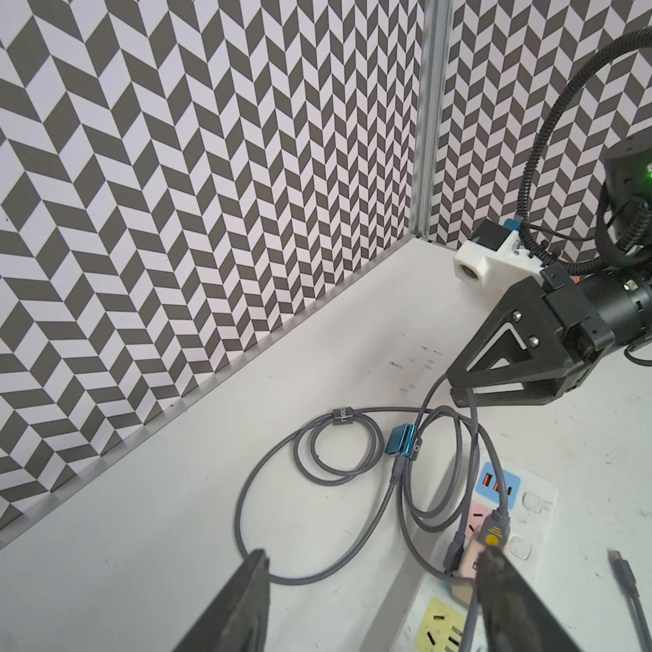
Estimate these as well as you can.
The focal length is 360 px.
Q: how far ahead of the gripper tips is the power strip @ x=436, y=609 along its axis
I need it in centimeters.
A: Approx. 9.8 cm.
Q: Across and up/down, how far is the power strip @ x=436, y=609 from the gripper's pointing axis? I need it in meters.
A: Right by 0.056 m, down by 0.193 m.
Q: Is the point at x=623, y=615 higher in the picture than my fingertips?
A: No.
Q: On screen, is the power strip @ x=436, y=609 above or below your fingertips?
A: Below.
